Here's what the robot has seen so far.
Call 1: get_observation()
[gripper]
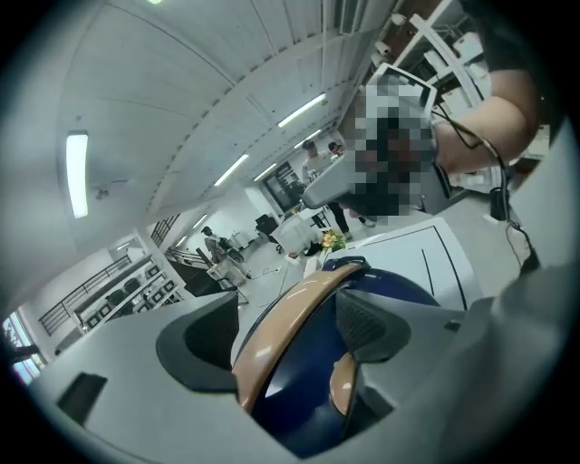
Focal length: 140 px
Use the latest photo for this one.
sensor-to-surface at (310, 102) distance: 2.3 m.
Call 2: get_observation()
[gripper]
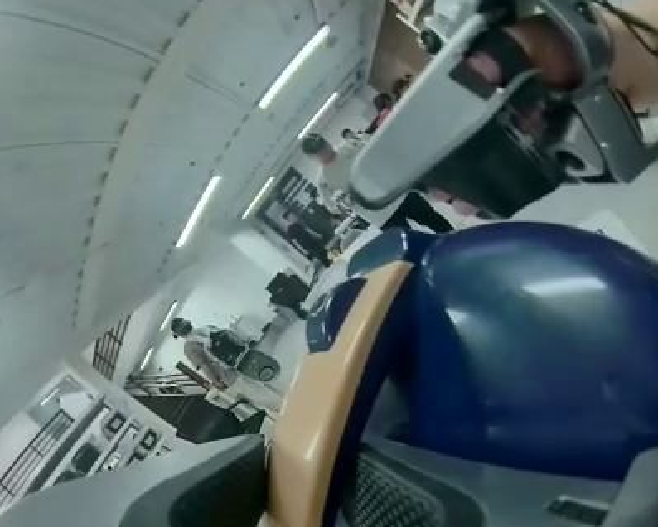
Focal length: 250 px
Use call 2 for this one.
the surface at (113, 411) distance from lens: 1.8 m.
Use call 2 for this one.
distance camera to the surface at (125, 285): 3.1 m.
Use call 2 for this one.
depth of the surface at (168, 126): 2.1 m.
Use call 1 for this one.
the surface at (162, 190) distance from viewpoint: 2.1 m.
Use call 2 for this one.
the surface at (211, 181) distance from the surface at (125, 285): 2.1 m.
